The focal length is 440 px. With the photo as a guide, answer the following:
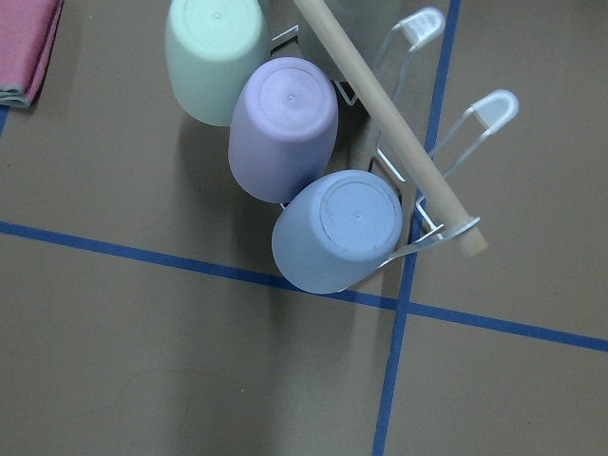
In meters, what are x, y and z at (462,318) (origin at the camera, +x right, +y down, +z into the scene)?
(0.141, 0.083, 0.392)

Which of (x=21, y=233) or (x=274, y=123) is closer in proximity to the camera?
(x=274, y=123)

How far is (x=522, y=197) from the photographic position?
0.405 m

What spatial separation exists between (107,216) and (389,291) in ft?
0.869

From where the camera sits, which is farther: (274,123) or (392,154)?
(392,154)

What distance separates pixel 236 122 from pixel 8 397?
1.063 ft

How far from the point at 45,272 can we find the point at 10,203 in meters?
0.072

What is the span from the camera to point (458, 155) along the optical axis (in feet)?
1.348

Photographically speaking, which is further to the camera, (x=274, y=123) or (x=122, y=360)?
(x=122, y=360)

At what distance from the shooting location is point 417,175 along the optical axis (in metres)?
0.234

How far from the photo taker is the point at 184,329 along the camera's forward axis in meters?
0.389

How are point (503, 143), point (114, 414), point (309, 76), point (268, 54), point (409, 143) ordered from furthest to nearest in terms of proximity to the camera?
point (503, 143) → point (114, 414) → point (268, 54) → point (309, 76) → point (409, 143)

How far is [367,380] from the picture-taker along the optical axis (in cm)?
38.6

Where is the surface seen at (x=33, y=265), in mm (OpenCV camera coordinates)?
(-244, 35, 395)

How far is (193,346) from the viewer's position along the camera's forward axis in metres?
0.388

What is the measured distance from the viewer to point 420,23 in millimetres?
258

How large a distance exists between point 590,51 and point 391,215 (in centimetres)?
33.1

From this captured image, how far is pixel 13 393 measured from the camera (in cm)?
38.1

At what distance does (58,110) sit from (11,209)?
101mm

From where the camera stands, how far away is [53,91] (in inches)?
16.30

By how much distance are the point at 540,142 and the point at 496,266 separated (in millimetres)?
125

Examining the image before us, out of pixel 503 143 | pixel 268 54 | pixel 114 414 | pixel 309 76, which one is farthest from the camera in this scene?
pixel 503 143

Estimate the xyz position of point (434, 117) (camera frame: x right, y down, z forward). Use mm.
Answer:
(123, -103, 414)
